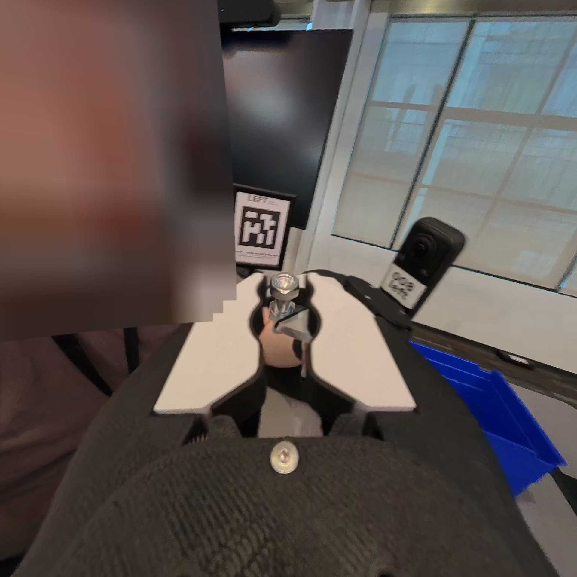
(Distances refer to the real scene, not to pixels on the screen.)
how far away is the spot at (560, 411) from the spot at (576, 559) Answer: 0.403 m
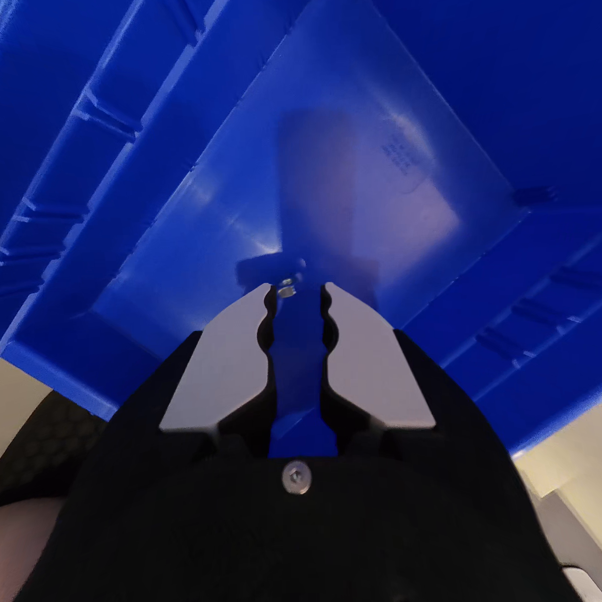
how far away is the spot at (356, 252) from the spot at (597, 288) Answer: 0.117 m
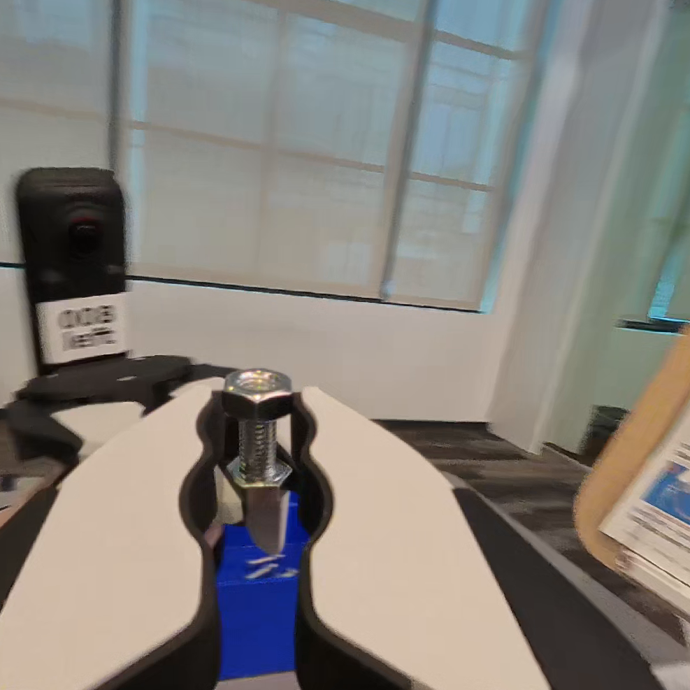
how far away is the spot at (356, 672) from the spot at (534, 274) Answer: 3.818 m
